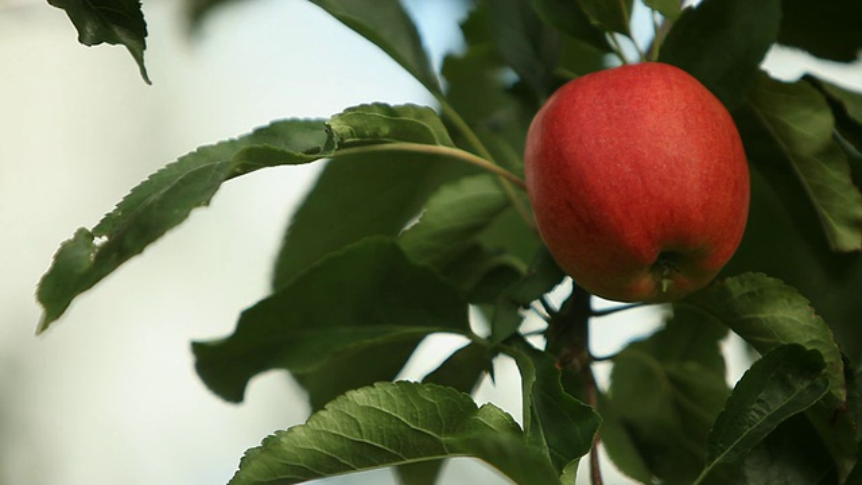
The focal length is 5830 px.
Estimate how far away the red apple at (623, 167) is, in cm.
172.9
